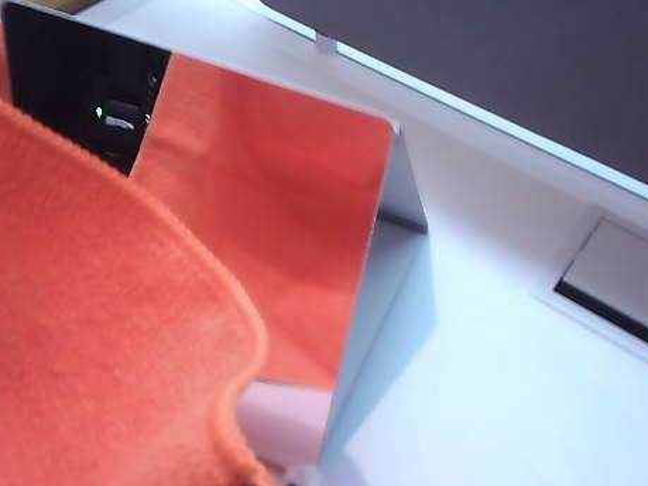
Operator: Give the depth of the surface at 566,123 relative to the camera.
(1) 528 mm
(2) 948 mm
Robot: (1) 528 mm
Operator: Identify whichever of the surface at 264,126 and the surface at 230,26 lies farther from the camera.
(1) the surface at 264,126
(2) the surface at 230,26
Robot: (2) the surface at 230,26
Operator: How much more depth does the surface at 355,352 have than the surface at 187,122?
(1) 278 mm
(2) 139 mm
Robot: (2) 139 mm
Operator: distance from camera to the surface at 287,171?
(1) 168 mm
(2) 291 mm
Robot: (2) 291 mm
